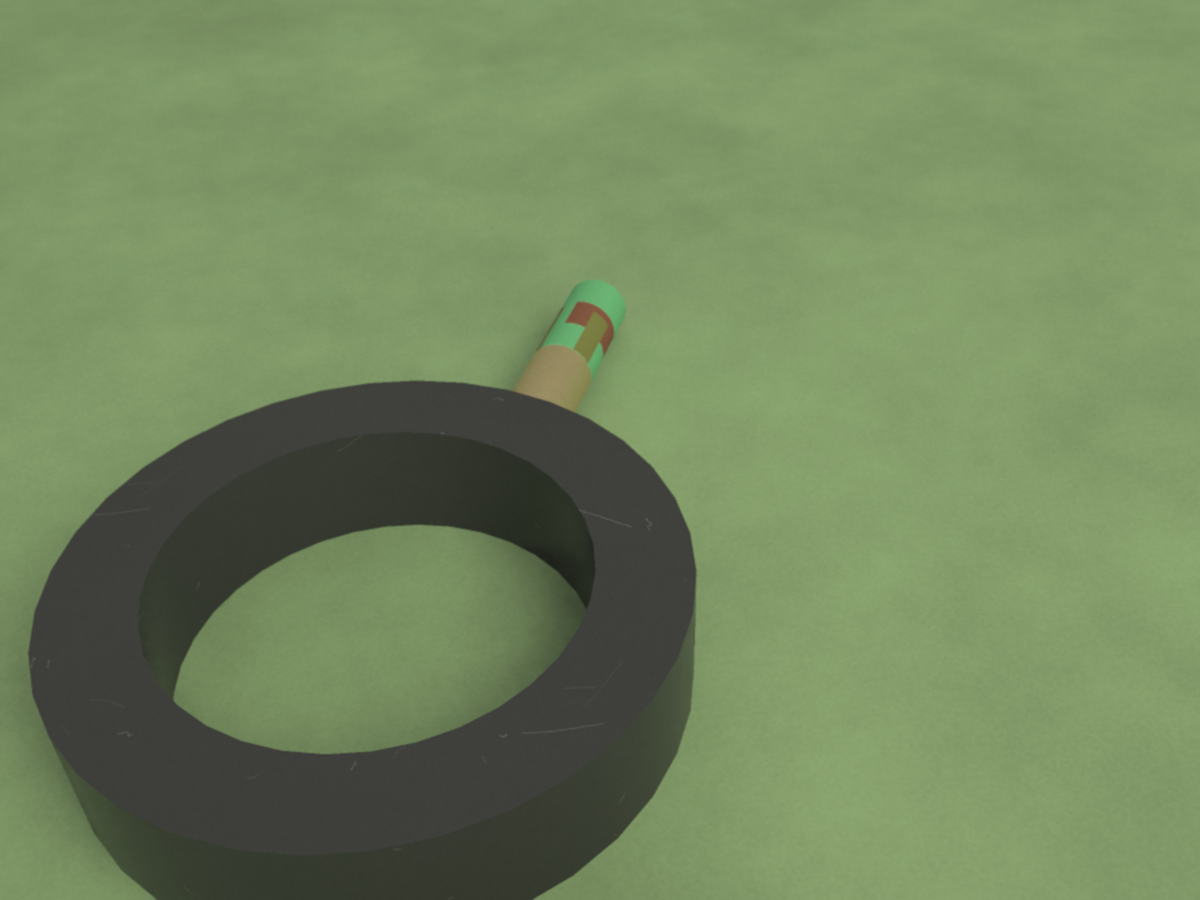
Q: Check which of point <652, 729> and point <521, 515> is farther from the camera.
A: point <521, 515>
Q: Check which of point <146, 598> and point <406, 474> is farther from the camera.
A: point <406, 474>
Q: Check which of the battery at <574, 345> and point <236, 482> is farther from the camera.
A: the battery at <574, 345>
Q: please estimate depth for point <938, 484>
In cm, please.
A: 27 cm
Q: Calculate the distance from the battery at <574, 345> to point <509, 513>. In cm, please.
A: 5 cm
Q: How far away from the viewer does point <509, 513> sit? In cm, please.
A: 25 cm
